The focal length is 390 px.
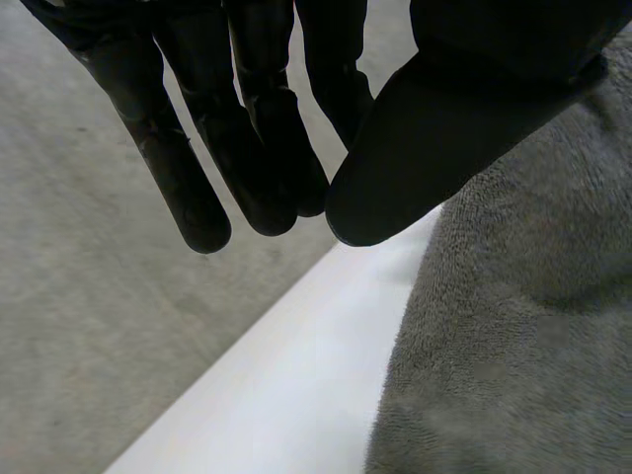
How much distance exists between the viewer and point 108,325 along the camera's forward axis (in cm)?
58.8

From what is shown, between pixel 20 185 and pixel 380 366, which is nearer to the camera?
pixel 380 366

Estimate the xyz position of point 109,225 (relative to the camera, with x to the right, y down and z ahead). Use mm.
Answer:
(-326, -23, 605)

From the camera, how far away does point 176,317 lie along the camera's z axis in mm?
643

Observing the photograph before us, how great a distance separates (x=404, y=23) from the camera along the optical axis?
102.5cm

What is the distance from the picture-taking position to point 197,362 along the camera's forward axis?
0.653 m

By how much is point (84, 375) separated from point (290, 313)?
12.51 inches

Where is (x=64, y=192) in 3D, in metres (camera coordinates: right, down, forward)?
(-0.379, -0.073, 0.578)

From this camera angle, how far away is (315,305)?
0.604 metres

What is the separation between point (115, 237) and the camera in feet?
1.995

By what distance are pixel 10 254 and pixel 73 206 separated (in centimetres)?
10.3

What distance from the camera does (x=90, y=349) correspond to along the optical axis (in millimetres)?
572

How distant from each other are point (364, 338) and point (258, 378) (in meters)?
0.168

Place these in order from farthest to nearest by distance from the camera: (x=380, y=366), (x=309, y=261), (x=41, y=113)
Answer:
(x=309, y=261) → (x=41, y=113) → (x=380, y=366)

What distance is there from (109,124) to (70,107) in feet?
0.186

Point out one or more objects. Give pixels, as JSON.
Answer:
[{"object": "towel", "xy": [513, 346]}]

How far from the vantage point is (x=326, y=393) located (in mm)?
388
